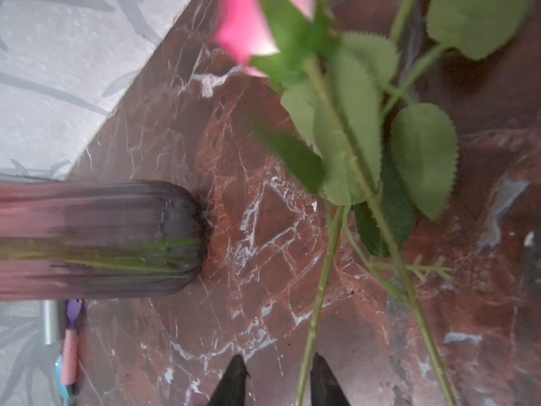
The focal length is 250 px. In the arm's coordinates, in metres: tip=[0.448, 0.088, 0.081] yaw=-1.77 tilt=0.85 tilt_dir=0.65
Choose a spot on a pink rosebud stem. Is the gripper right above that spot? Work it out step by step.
Pink rosebud stem: pixel (316, 308)
Spot straight below the gripper: (353, 320)
Error right in the image ≈ -0.025 m
Error up in the image ≈ 0.003 m
Image right, in the arm's axes = (cos(yaw), sin(yaw)) = (cos(-1.77), sin(-1.77)) = (-0.198, -0.980)
Image up, in the arm's axes = (-sin(yaw), cos(yaw)) = (0.980, -0.198)
Move = error right · image right + error up · image up = -0.025 · (-0.198, -0.980) + 0.003 · (0.980, -0.198) = (0.008, 0.024) m
Target = tip + move = (0.448, 0.088) + (0.008, 0.024) = (0.456, 0.112) m
Length of the move = √(0.008² + 0.024²) = 0.025 m
Lined up (within 0.02 m)? 0.025 ≥ 0.02, so no
